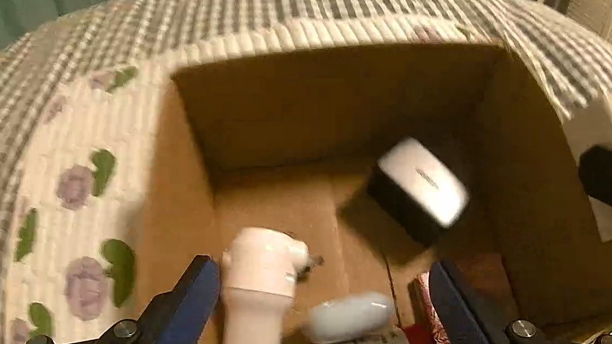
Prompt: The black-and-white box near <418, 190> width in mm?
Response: approximately 65 mm

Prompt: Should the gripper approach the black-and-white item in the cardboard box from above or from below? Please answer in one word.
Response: Above

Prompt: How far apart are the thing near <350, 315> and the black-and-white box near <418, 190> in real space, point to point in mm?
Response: approximately 92 mm

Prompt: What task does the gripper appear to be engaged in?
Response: It appears to be picking items out of a cardboard box or placing them into it.

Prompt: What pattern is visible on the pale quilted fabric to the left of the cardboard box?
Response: The fabric bears a pattern of purple flowers with green leaves.

